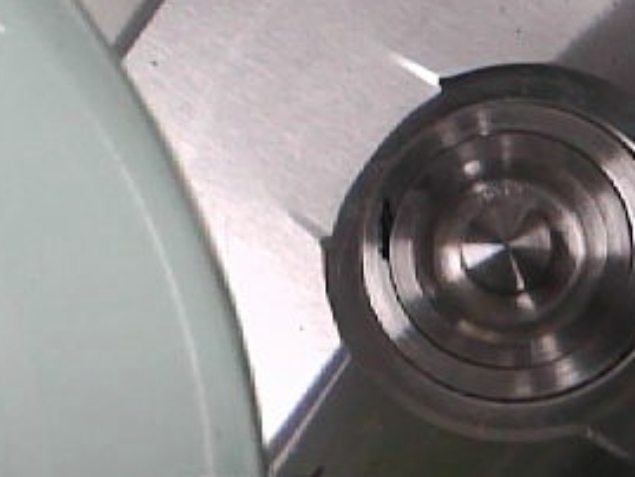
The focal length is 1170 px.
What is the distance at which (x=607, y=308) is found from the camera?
406 mm

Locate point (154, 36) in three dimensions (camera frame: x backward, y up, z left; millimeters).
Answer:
(-468, 81, 65)

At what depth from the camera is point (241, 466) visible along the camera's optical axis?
0.412 feet

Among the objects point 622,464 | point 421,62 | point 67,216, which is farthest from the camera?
point 421,62

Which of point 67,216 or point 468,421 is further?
point 468,421

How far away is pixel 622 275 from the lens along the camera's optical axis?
0.408m

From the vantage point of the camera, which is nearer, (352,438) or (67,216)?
(67,216)

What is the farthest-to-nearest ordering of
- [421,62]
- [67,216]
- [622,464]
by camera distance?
1. [421,62]
2. [622,464]
3. [67,216]

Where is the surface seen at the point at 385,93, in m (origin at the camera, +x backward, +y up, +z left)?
(-0.442, 0.054, -0.026)

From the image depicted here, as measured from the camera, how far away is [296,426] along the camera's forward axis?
422 millimetres

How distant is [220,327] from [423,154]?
1.031ft

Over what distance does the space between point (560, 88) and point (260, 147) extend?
113mm

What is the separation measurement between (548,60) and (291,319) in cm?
13.3

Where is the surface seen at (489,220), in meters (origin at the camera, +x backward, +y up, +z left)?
(-0.423, 0.006, -0.062)

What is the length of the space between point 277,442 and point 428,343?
66mm

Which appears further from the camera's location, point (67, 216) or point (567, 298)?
point (567, 298)

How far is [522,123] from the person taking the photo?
42.8 centimetres

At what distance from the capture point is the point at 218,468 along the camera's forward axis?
0.128m

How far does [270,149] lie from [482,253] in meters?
0.091

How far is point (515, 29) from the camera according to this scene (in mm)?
436

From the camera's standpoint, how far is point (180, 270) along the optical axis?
0.127m

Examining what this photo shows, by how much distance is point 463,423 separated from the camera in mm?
408

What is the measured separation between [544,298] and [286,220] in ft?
0.324
